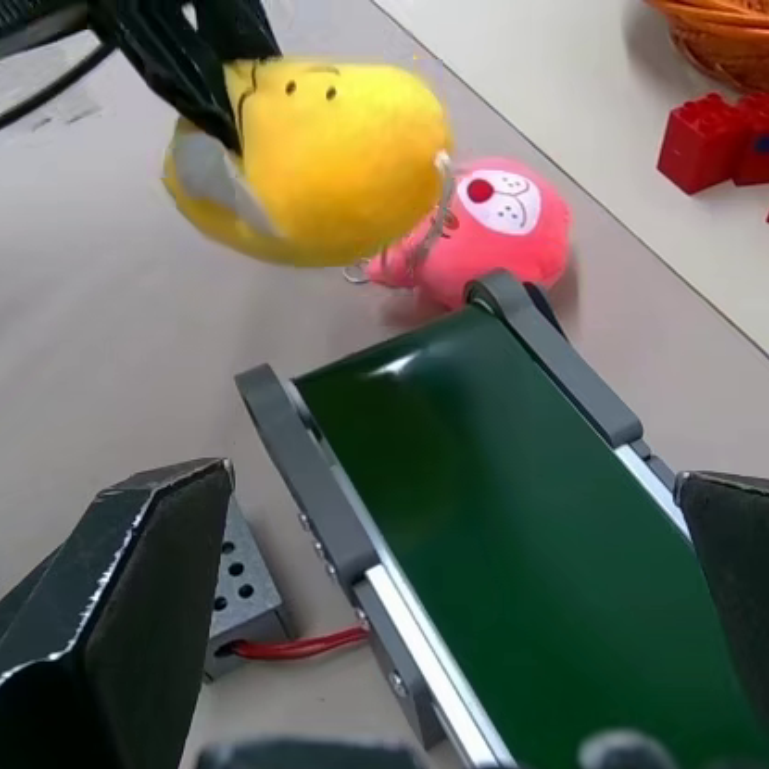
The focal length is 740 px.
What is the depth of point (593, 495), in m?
0.227
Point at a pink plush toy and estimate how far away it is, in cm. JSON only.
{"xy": [506, 214], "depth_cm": 32.4}
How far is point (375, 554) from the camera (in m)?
0.217
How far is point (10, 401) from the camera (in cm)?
34.6
